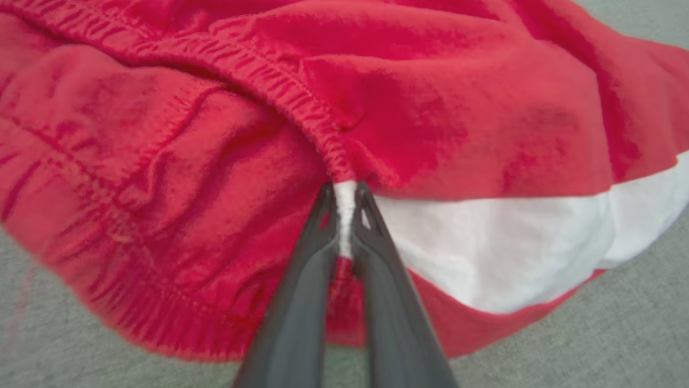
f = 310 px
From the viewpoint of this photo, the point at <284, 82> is 9.6 cm away.
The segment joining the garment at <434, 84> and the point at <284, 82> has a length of 4.8 cm.
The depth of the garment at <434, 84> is 9.1 cm.
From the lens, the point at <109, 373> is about 9.2 cm away.
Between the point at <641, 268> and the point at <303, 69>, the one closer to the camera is the point at <303, 69>.
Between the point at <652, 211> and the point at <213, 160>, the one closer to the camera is the point at <213, 160>.
